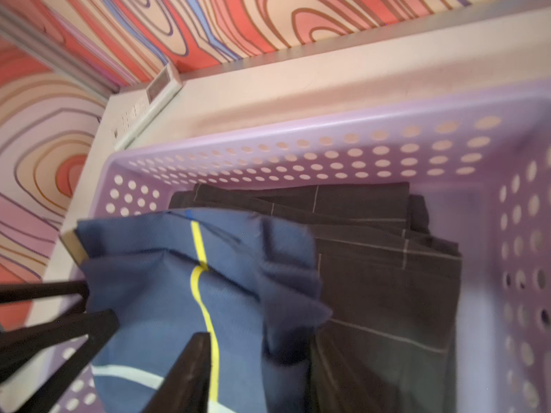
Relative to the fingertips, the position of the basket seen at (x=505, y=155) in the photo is higher.
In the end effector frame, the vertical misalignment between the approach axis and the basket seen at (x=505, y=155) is 5.8 cm up.
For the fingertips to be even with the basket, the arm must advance 5.9 cm.
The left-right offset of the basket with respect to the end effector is 12.2 cm to the right.
